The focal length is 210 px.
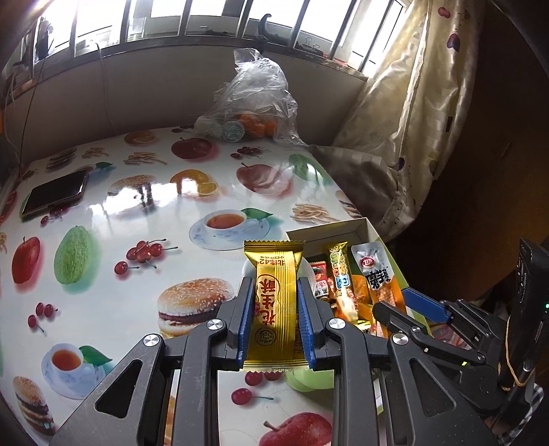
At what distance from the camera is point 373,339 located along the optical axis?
72 millimetres

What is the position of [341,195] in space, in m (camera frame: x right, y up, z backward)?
(0.131, 0.067, -0.386)

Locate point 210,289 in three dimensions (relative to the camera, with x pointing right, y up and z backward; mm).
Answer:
(-69, -65, -222)

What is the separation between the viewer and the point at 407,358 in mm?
53

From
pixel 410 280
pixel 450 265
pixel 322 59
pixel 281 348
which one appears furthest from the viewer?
pixel 410 280

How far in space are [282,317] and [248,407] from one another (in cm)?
13.9

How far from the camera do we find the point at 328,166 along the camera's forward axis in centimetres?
61.4

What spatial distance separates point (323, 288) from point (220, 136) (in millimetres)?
358

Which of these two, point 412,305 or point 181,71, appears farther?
point 181,71

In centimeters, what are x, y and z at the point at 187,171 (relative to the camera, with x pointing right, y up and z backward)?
(-14.5, 10.0, -32.7)

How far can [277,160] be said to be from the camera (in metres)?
0.41

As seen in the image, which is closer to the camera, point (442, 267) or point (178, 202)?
point (178, 202)

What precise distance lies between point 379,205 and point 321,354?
62.3 centimetres

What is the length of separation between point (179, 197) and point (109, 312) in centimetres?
18.9

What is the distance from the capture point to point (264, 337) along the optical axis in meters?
0.10

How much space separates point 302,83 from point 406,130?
325 millimetres

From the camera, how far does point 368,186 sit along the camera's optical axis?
58.4 centimetres

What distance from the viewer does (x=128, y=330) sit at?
0.16 metres

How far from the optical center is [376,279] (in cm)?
17.6

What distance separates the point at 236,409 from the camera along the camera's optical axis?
0.15 m

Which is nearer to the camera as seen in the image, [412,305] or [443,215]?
[412,305]

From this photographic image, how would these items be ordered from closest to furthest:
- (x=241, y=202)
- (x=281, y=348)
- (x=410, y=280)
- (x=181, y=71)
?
(x=281, y=348) → (x=241, y=202) → (x=181, y=71) → (x=410, y=280)

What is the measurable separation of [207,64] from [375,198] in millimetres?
592
